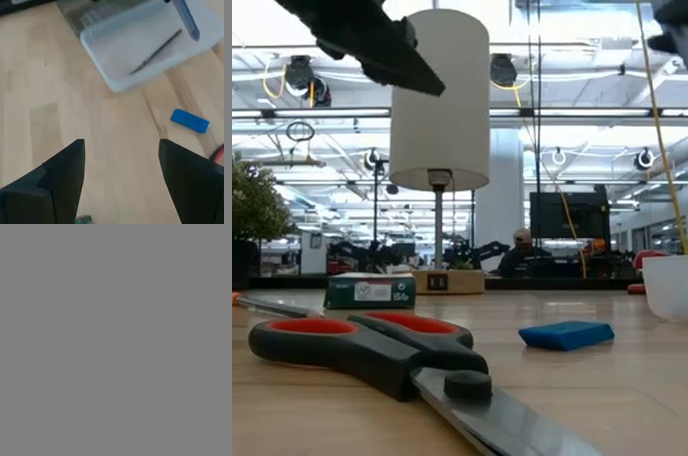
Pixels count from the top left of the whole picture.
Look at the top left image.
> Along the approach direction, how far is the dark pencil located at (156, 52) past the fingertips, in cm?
26.8
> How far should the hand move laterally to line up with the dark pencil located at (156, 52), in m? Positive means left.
-0.078
